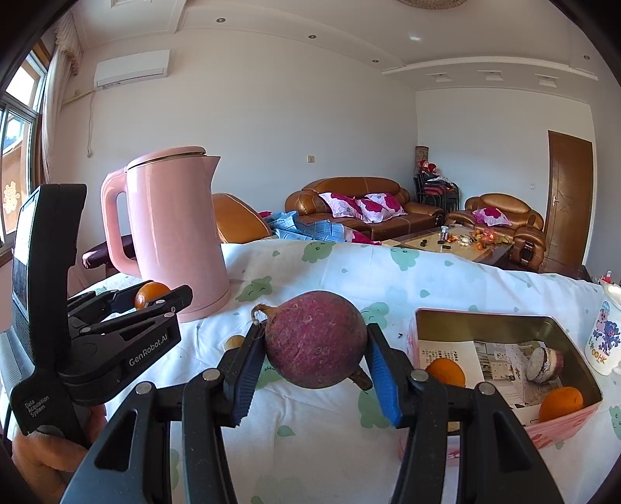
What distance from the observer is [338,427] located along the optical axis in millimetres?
156

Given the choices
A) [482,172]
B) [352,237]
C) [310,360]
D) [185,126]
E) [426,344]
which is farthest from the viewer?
[482,172]

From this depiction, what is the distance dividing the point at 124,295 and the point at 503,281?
45.1cm

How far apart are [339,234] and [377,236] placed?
0.894m

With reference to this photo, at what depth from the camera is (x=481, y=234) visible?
1.655 m

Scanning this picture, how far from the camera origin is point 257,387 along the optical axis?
0.197 m

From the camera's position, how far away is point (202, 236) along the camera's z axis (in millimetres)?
290

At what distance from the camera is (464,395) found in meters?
0.062

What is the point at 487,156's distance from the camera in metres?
2.914

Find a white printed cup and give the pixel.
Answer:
[605, 341]

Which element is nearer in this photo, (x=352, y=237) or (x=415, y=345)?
(x=415, y=345)

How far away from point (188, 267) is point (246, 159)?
241.1 cm

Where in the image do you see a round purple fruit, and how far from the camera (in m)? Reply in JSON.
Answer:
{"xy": [316, 345], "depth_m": 0.094}

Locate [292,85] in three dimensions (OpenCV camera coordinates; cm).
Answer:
(-25.0, -223.6, 229.3)

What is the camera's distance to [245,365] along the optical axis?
8.1 centimetres

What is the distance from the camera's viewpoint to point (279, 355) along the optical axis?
9.8cm

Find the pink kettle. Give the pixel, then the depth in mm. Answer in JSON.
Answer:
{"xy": [175, 229], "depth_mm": 261}

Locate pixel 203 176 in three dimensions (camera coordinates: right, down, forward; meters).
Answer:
(-0.144, -0.119, 0.273)

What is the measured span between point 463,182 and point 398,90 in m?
2.059

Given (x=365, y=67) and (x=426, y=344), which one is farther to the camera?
(x=365, y=67)

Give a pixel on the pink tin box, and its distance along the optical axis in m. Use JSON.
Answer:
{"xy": [504, 372], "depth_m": 0.174}
